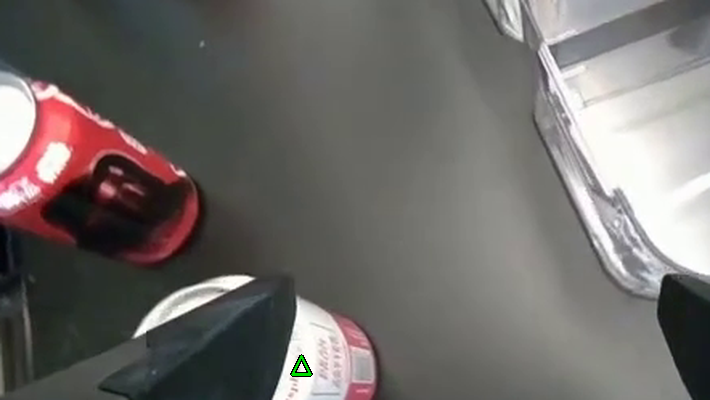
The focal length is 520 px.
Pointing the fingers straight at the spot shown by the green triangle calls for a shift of 5 centimeters to the left and 6 centimeters down.
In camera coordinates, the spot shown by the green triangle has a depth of 18 centimeters.
